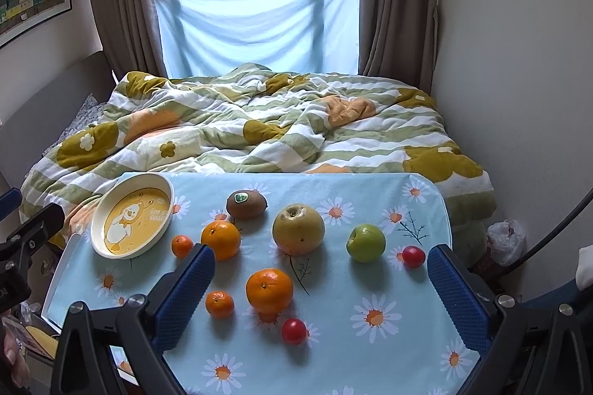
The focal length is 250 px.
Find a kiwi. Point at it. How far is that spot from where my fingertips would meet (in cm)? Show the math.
Where the fingertips would meet: at (321, 245), depth ≈ 12.9 cm
Kiwi: at (245, 203), depth ≈ 37.7 cm
Ahead = object depth − fingertip depth = 37.7 − 12.9 = 24.8 cm
Right of the fingertips ≈ -11.5 cm
Down from the fingertips ≈ 0.6 cm
Total distance = √(ahead² + right² + down²) = √(24.8² + (-11.5)² + 0.6²) = 27.3 cm
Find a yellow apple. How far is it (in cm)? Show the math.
Pixel: (298, 228)
Edge pixels: (274, 241), (322, 217)
Size in pixels = √((322 − 274)² + (241 − 217)²) = 54 px
Actual size ≈ 7.2 cm
Distance from the camera = focal length × actual size / size in pixels = 250 × 7.2 / 54 = 33.3 cm
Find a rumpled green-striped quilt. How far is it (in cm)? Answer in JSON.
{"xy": [258, 133], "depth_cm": 83.3}
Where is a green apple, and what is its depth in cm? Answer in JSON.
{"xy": [365, 242], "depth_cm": 31.6}
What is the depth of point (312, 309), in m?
0.288
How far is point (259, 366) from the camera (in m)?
0.229
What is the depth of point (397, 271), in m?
0.325
